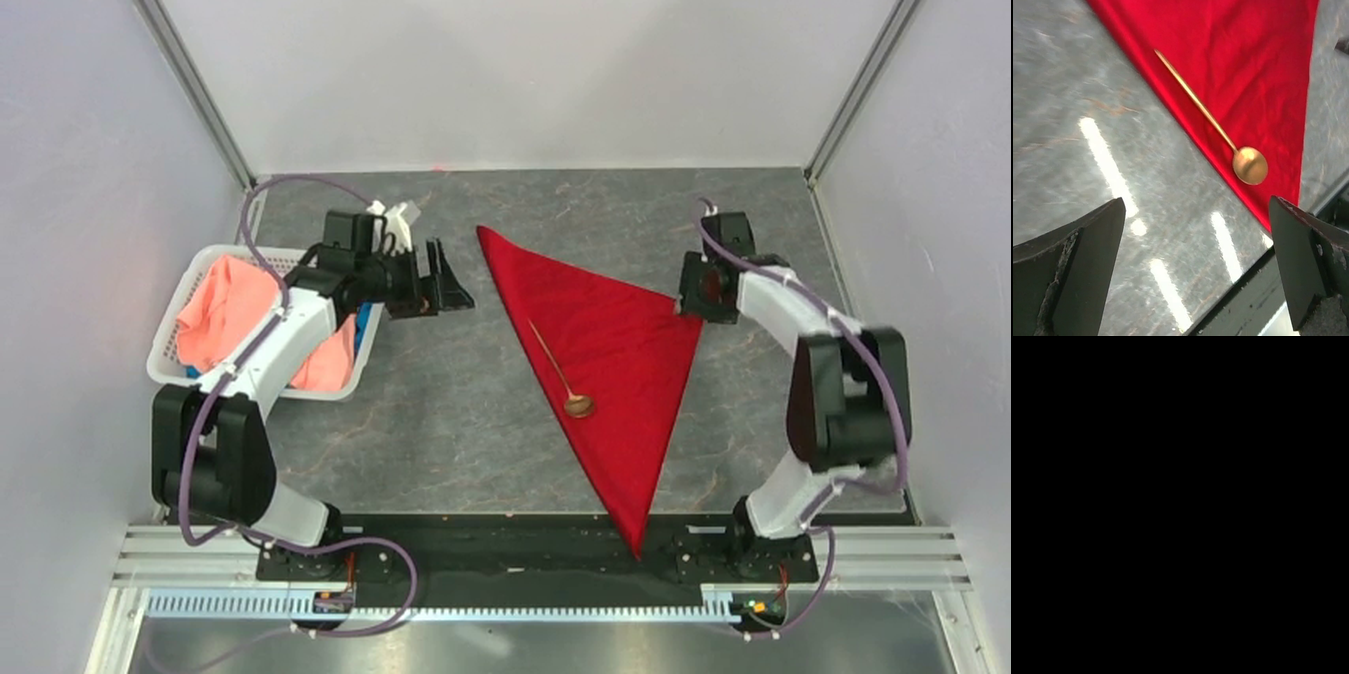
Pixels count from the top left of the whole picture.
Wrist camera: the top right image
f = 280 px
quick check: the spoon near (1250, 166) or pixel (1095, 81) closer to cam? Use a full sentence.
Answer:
Of the spoon near (1250, 166) and pixel (1095, 81), the shallower in depth is pixel (1095, 81).
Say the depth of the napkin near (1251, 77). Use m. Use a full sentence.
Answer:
The distance between the lens and the napkin near (1251, 77) is 0.361 m.
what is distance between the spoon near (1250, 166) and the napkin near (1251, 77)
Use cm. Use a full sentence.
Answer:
In the real scene, the spoon near (1250, 166) and the napkin near (1251, 77) are separated by 11.8 cm, point to point.
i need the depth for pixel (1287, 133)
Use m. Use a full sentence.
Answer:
Measured from the camera, pixel (1287, 133) is 0.428 m away.
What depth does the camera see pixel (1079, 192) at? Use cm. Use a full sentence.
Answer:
Relative to the camera, pixel (1079, 192) sits at a depth of 25.7 cm.
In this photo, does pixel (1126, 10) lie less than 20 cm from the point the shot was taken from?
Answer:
No
